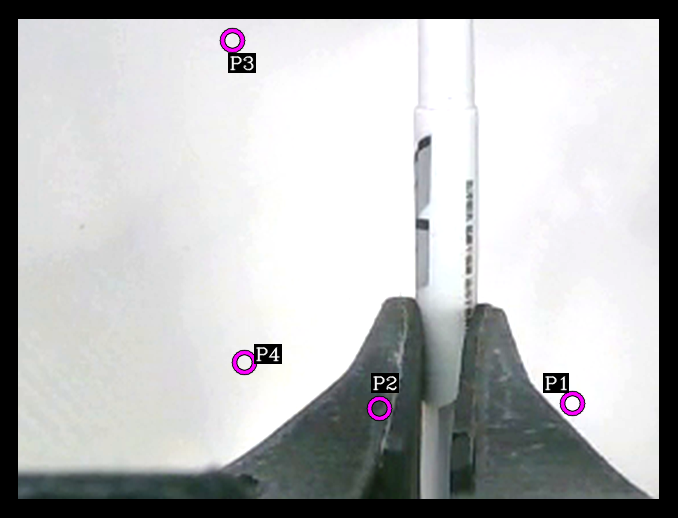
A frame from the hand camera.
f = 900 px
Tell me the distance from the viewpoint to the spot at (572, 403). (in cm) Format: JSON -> {"answer_cm": 32.7}
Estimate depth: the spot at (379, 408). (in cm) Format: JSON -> {"answer_cm": 10.0}
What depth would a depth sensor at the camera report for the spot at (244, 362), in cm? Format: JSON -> {"answer_cm": 29.3}
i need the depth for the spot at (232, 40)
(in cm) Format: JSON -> {"answer_cm": 33.7}
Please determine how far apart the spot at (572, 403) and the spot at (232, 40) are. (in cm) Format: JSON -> {"answer_cm": 18.3}
